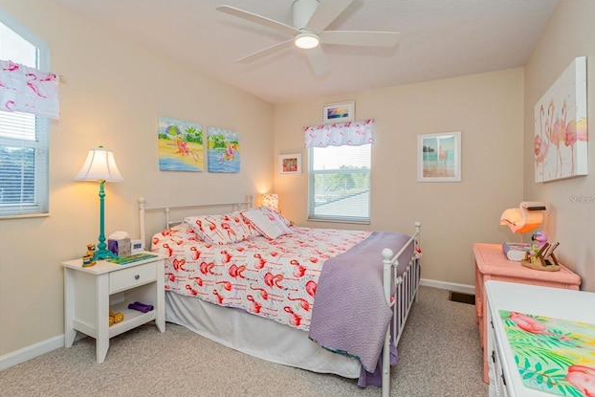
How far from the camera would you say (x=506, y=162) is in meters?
3.19

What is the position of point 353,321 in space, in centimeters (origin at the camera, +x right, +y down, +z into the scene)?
(32, 69, 165)

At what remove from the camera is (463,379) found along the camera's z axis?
1835mm

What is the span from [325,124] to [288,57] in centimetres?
133

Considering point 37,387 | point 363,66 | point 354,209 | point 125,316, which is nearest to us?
point 37,387

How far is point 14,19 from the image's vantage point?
1.98m

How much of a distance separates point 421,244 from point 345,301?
230cm

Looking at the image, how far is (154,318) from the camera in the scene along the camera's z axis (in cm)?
240

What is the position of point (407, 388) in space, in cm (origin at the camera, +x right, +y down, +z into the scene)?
(66, 114, 176)

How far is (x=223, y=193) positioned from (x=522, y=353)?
10.7 ft

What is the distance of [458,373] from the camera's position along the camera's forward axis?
1.89 metres

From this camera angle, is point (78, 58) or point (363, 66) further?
point (363, 66)

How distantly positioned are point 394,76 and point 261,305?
286 cm

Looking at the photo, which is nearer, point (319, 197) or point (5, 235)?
point (5, 235)

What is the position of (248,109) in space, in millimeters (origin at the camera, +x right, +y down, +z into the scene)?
(-666, -1206, 4001)

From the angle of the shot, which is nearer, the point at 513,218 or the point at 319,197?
the point at 513,218

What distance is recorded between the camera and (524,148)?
3.06 metres

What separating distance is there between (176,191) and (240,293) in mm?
1447

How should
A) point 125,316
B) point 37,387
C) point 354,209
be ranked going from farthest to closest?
point 354,209
point 125,316
point 37,387

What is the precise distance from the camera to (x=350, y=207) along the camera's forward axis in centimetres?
406

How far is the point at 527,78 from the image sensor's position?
9.65ft

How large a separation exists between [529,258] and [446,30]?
1.86 metres

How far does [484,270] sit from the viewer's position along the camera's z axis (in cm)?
174
